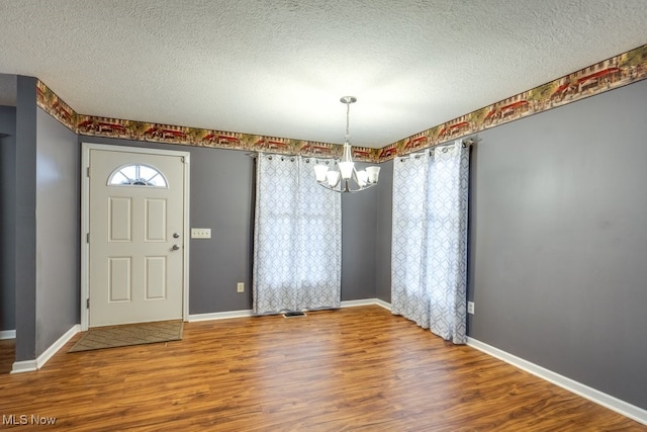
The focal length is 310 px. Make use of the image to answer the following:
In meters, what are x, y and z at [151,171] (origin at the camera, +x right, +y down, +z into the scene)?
(-2.13, -0.55, 3.76)

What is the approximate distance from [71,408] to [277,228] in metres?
2.65

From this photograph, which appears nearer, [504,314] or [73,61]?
[73,61]

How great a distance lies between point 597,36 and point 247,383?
3392 mm

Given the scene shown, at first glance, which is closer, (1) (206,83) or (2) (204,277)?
(1) (206,83)

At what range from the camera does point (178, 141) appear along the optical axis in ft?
12.7

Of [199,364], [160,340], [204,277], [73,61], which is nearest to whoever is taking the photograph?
[73,61]

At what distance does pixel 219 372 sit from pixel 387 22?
287 centimetres

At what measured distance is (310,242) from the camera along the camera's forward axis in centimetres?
441

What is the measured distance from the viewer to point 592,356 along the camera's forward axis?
2248 mm

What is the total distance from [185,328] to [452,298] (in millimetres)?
3091

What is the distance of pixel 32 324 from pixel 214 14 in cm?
286

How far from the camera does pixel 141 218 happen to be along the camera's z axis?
146 inches

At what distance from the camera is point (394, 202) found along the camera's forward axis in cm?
432

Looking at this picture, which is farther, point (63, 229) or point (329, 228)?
point (329, 228)

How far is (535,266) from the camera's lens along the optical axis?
2664 millimetres

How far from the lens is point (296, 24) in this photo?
180 centimetres

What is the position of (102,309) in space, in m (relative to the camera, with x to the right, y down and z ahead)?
(-2.59, 1.09, 3.59)

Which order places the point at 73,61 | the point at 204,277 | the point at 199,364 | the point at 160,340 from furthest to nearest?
the point at 204,277, the point at 160,340, the point at 199,364, the point at 73,61

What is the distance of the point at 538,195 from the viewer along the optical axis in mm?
2646

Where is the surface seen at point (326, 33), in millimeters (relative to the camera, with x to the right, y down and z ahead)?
(16, -1118, 1876)

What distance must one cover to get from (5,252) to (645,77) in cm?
575

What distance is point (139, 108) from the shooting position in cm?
323
